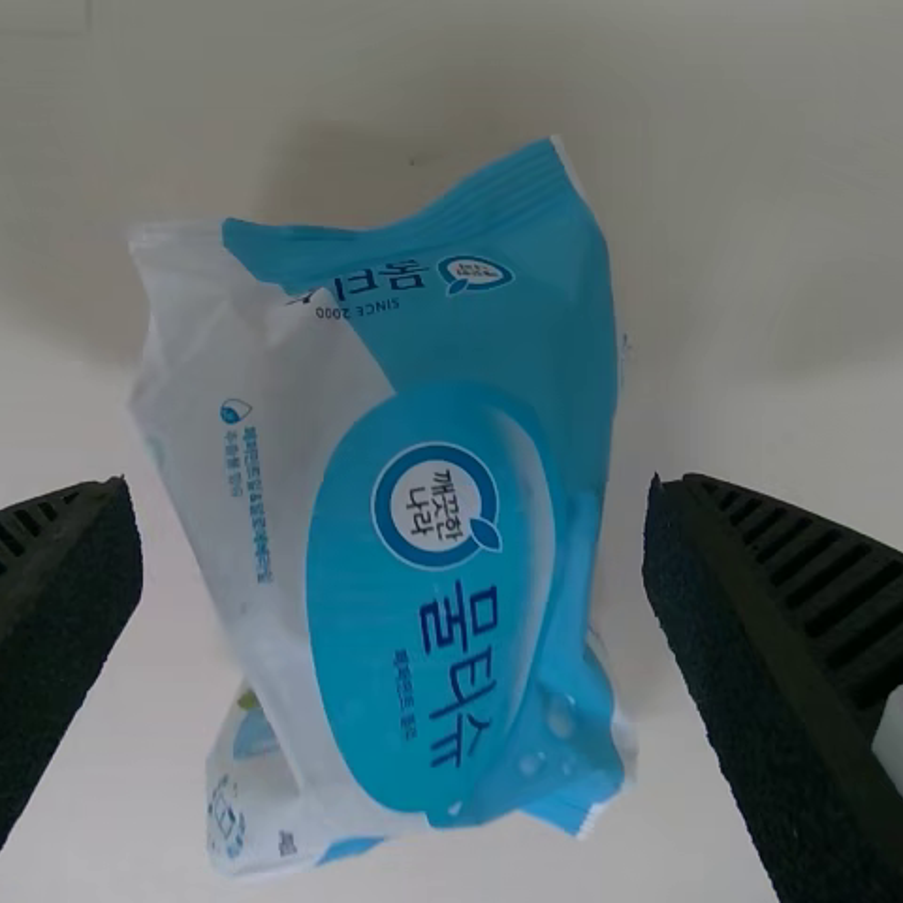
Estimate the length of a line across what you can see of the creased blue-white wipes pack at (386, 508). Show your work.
Actual size ≈ 6.7 cm
Opposite edges: (187, 533), (605, 482)
Size in the image = sqrt((605 - 187)^2 + (533 - 482)^2) = 421 px
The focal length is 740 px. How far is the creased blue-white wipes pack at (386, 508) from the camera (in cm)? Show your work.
Depth = focal length * actual size / size in the image = 740 * 6.7 / 421 = 11.8 cm
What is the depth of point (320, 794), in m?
0.12
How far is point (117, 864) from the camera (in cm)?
20.3
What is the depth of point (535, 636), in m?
0.12
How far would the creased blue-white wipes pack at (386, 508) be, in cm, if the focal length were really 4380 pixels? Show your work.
Depth = focal length * actual size / size in the image = 4380 * 6.7 / 421 = 69.7 cm
